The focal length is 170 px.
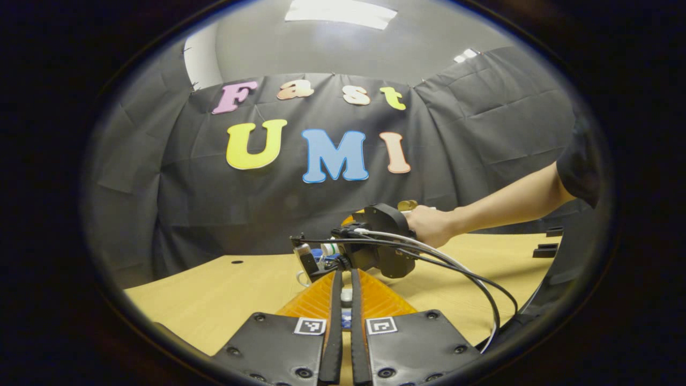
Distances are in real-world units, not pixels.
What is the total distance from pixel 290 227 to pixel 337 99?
96.0 cm

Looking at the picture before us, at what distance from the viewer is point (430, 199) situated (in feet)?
3.256

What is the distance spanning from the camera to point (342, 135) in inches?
37.55

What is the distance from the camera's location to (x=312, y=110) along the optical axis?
93.2 cm

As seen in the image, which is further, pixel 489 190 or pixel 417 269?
pixel 489 190

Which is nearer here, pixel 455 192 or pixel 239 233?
pixel 239 233

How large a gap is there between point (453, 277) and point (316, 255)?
49.9 centimetres

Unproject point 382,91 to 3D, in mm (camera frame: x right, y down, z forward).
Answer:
(281, -943, 1092)

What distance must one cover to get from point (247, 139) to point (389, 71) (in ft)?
4.587

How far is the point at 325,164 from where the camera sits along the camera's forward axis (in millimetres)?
903

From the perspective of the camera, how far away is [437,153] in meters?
1.009

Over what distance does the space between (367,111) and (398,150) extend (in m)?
0.370

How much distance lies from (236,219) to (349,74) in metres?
1.454

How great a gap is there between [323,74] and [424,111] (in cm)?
85.0

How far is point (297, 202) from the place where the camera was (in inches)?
33.54

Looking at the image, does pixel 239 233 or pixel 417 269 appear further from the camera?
pixel 239 233

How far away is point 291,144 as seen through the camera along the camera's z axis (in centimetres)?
87.4

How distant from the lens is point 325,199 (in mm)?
885

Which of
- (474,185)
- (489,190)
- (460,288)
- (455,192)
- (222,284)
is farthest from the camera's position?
(455,192)

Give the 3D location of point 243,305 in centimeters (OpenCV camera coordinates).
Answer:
(-23.3, 27.6, 25.5)

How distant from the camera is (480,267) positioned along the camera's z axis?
0.319 m

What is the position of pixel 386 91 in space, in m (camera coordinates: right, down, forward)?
(0.315, -0.956, 1.101)

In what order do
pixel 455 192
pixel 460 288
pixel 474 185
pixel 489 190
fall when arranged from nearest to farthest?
1. pixel 460 288
2. pixel 489 190
3. pixel 474 185
4. pixel 455 192
